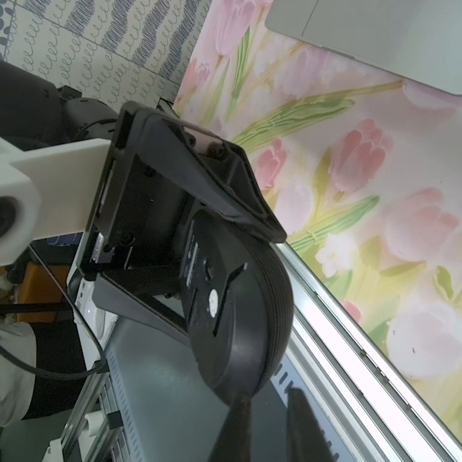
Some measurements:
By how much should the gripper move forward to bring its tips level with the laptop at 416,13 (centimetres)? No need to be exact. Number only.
29
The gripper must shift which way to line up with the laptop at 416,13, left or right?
right
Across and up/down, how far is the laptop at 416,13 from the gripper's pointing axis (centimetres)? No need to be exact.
right: 14; up: 12
